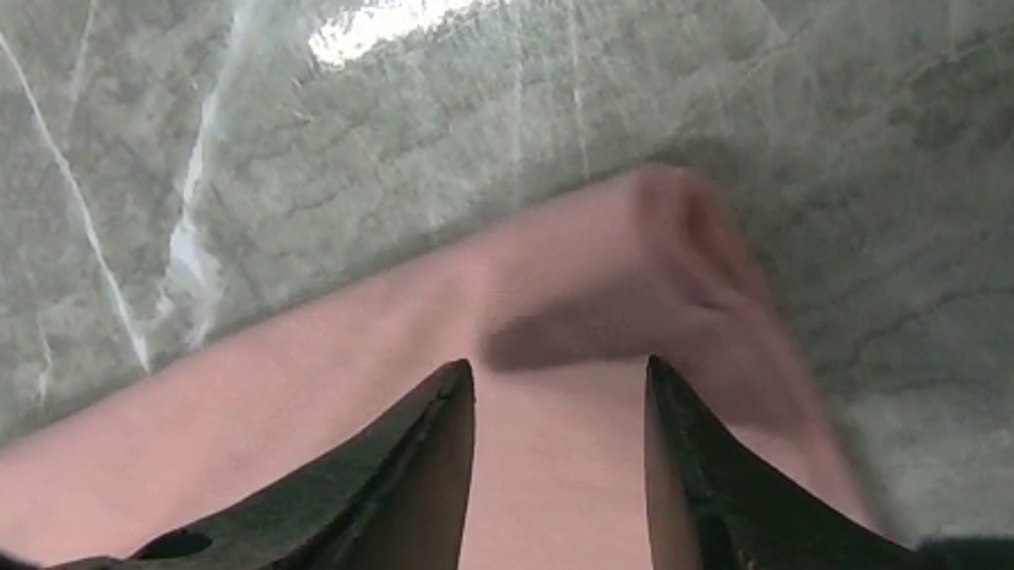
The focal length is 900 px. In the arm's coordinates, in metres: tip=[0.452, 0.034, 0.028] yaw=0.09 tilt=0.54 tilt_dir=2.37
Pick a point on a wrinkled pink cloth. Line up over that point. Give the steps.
Wrinkled pink cloth: pixel (627, 269)
Spot straight below the gripper: (576, 359)
Error right in the image ≈ 0.010 m
Error up in the image ≈ 0.021 m
Image right, in the arm's axes = (cos(yaw), sin(yaw)) = (cos(0.09), sin(0.09)) = (0.996, 0.090)
Image up, in the arm's axes = (-sin(yaw), cos(yaw)) = (-0.090, 0.996)
Move = error right × image right + error up × image up = 0.010 × (0.996, 0.090) + 0.021 × (-0.090, 0.996) = (0.008, 0.022) m
Target = tip + move = (0.452, 0.034) + (0.008, 0.022) = (0.460, 0.056) m
Distance to move = √(0.008² + 0.022²) = 0.023 m
Lined up already (within 0.02 m)? 0.023 ≥ 0.02, so no
